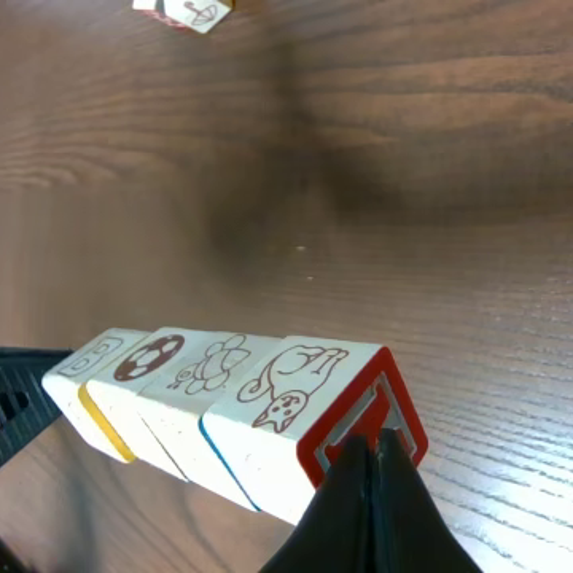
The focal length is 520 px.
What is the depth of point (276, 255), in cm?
29.0
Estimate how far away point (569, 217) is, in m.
0.19
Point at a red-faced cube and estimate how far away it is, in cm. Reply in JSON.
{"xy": [322, 392], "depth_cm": 10.3}
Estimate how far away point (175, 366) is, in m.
0.14
